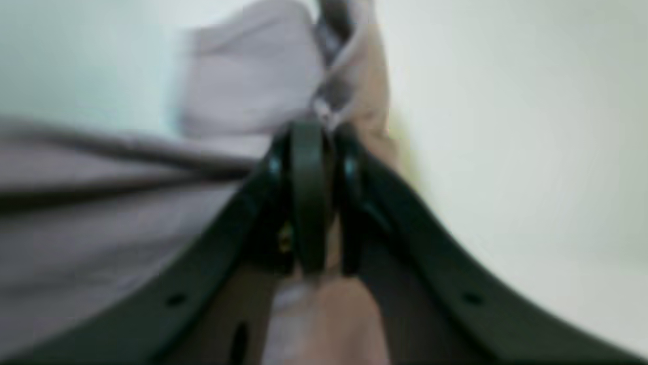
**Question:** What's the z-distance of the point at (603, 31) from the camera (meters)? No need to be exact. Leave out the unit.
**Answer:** 0.18

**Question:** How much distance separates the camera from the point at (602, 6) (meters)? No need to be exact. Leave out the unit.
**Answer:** 0.18

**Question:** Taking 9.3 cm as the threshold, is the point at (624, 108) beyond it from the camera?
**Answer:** yes

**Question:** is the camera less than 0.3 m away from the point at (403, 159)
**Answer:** yes

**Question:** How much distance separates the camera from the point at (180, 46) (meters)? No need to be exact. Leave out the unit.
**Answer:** 0.18

